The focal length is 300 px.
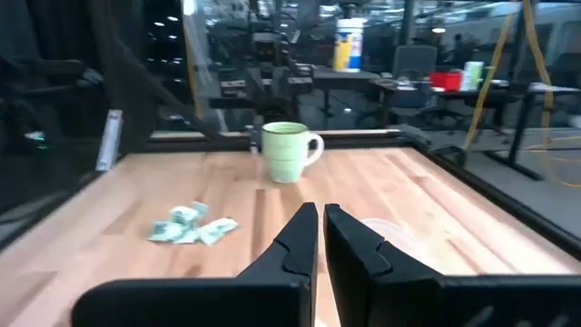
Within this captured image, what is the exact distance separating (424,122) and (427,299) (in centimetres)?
418.2

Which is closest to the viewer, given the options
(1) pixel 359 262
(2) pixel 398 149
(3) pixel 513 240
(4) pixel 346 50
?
(1) pixel 359 262

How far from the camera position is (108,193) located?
527 mm

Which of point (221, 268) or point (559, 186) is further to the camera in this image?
point (559, 186)

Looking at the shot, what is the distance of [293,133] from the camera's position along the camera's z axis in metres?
0.533

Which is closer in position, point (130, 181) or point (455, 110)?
point (130, 181)

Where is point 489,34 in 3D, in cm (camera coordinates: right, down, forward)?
(236.0, -158.8, 351.6)

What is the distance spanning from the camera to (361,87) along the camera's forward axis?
4.378ft

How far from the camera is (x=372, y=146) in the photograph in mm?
791

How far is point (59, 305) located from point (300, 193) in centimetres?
36.1

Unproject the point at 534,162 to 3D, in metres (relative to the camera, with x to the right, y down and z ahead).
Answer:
(2.590, -0.032, 3.136)

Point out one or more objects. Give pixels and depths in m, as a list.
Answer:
- solid green cup (287, 152): 0.541 m

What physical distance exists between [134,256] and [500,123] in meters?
4.178

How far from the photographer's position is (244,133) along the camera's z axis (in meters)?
0.819

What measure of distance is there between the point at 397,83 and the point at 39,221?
277.8 centimetres

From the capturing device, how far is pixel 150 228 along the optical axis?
423 millimetres

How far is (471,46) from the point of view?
3.578 m

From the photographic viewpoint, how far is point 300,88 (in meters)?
0.576
